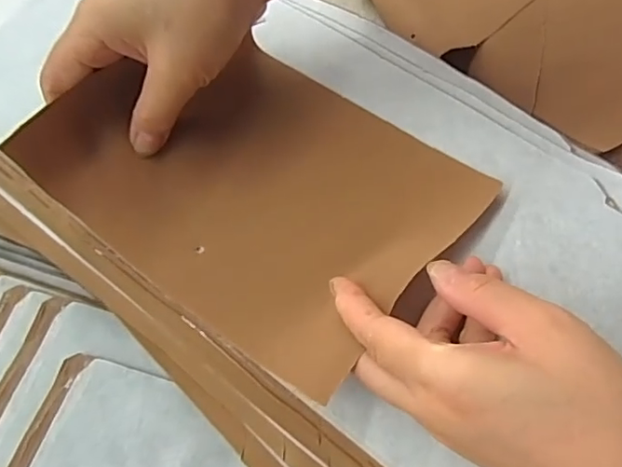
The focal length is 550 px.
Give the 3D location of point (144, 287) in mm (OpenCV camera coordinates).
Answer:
(-79, 26, 273)

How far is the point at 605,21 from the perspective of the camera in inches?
14.10

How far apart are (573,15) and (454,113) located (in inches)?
5.80

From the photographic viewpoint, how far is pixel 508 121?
0.294 m

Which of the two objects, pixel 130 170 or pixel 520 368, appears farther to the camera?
pixel 130 170

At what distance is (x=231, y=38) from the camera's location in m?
0.253

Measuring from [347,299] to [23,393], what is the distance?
0.186m

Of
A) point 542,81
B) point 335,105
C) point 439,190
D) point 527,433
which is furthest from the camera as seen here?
point 542,81

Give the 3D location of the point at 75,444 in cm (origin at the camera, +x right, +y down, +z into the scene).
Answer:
(-11.7, 10.6, 28.6)

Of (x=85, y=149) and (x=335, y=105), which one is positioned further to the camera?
(x=335, y=105)

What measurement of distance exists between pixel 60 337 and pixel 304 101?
18.4 cm

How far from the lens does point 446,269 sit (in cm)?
22.5

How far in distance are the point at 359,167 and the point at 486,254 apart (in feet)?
0.255

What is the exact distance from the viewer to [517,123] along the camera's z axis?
29.3 centimetres

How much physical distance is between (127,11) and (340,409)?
19.3 cm

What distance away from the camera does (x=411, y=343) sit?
197 mm

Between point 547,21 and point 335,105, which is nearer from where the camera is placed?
point 335,105

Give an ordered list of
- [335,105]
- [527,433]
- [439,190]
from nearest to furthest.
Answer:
[527,433] → [439,190] → [335,105]

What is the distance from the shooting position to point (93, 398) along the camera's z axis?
0.963ft

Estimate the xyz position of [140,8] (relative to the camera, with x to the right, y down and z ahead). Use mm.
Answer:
(-70, -93, 237)

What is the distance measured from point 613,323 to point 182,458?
0.711 ft

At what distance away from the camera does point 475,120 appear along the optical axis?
0.961 feet

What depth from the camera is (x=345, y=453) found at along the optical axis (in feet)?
0.782
